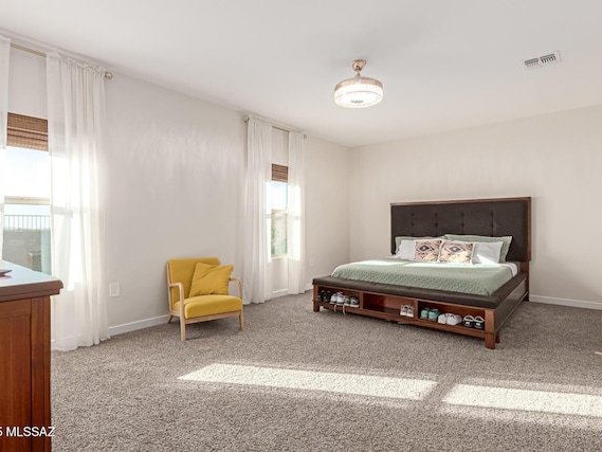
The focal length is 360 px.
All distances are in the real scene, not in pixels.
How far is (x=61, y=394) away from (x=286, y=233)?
3.79 m

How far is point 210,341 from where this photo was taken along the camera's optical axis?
3467mm

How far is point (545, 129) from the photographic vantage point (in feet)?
16.7

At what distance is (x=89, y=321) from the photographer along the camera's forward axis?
3.35m

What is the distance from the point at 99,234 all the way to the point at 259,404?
7.60 feet

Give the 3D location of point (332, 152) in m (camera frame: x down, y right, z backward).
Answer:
(-1.37, 0.60, -6.73)

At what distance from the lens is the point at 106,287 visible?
3.59 meters

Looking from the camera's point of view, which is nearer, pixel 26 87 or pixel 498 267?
pixel 26 87

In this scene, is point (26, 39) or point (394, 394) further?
point (26, 39)

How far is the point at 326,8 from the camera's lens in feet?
8.56

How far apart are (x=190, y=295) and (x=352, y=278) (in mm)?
1937

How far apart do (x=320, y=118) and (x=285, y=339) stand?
320 centimetres

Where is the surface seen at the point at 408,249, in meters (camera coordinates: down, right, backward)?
(0.36, 1.67, -5.55)

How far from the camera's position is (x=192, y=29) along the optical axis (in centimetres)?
289

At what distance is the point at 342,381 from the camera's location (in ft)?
8.54

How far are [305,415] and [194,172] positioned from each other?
3.21m

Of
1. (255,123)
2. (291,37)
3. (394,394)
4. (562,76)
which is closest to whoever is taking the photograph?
(394,394)

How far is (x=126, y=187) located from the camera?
380 cm

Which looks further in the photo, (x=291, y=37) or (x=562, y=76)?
(x=562, y=76)

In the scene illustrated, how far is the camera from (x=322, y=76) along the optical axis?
3.78 m

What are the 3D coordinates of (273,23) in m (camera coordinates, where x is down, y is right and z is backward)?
(-1.58, -0.21, -2.81)

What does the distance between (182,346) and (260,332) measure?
31.3 inches

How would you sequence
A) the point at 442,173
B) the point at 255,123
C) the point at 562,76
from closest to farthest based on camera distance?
1. the point at 562,76
2. the point at 255,123
3. the point at 442,173
